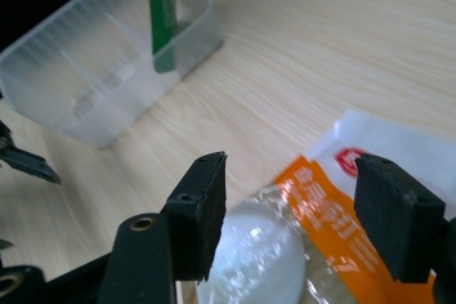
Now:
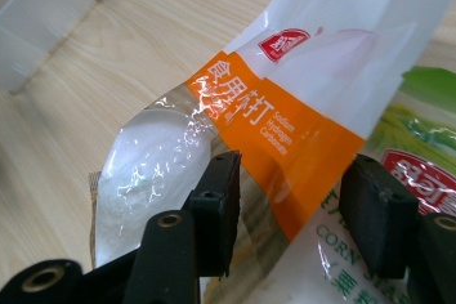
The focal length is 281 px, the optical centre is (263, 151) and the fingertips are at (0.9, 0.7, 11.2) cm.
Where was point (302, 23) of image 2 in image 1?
[372, 148]
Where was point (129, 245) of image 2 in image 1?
out of view
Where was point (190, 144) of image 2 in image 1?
[278, 237]
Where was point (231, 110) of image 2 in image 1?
[315, 214]
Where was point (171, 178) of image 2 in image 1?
[265, 267]
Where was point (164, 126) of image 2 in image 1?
[257, 219]
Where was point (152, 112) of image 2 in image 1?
[248, 206]
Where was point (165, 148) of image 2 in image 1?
[258, 238]
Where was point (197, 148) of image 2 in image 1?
[286, 243]
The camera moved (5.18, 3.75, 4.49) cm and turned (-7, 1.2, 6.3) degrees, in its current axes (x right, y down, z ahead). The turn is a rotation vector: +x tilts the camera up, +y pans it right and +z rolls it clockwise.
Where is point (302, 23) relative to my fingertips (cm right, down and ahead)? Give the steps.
In image 1: (372, 148)
Lens distortion: small
Without the rotation = (372, 148) rotated by (7, -1.2, -6.3) degrees = (364, 102)
Shift in y = 102 - 23 = 79 px
Pixels from centre = 102 - 151 = -49 px
Depth = (focal length * move down - pixels from centre * move ahead) / shift = (281 * 3.75 - (-49) * 4.49) / 79 = (1053.75 - (-220.01)) / 79 = 1273.76 / 79 = 16.1 cm
Right of the camera = (x - centre x) * depth / focal length = (302 - 263) * 16.1 / 281 = 2.2 cm
Down from the camera = (y - centre y) * depth / focal length = (23 - 151) * 16.1 / 281 = -7.3 cm
From the fingertips = (right, down, depth) - fingertips = (2.2, -7.3, 16.1) - (0.9, 0.7, 11.2) = (1.3, -8.0, 4.9) cm
Between the fingers? no
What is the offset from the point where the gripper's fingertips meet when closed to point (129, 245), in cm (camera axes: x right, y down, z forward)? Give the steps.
In image 1: out of view, so can't triangulate
Depth by eye: about 10.8 cm
Right of the camera = (x - centre x) * depth / focal length = (129 - 263) * 10.8 / 281 = -5.2 cm
Down from the camera = (y - centre y) * depth / focal length = (245 - 151) * 10.8 / 281 = 3.6 cm
From the fingertips = (right, down, depth) - fingertips = (-5.2, 3.6, 10.8) - (0.9, 0.7, 11.2) = (-6.1, 2.9, -0.4) cm
Between the fingers? no
